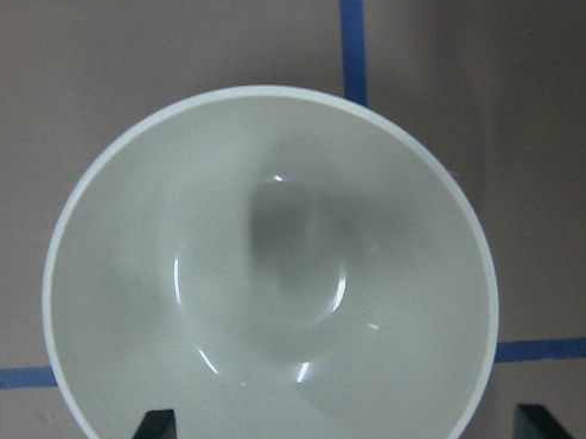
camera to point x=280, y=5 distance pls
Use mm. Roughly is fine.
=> 233 mm
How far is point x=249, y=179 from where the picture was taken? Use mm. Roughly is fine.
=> 230 mm
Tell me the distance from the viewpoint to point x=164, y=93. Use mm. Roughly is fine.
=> 240 mm
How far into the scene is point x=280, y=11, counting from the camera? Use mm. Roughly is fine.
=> 234 mm
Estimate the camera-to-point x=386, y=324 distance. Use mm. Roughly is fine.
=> 236 mm
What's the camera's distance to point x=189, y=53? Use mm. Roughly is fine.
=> 237 mm
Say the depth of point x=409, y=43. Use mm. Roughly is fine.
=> 234 mm
